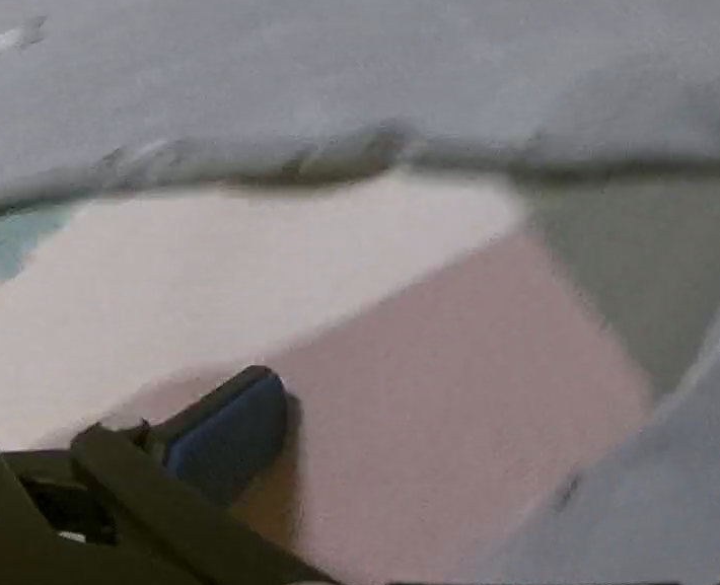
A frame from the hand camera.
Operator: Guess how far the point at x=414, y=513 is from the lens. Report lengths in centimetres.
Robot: Estimated at 14.1 centimetres.
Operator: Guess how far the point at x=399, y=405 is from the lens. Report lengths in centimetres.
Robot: Estimated at 15.4 centimetres.
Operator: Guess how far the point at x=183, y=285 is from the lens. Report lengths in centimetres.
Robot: Estimated at 17.8 centimetres.
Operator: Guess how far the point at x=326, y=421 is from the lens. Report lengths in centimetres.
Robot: Estimated at 15.5 centimetres.
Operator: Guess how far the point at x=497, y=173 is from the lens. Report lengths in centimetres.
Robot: Estimated at 18.1 centimetres.
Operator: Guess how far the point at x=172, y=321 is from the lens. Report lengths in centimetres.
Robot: Estimated at 17.3 centimetres.
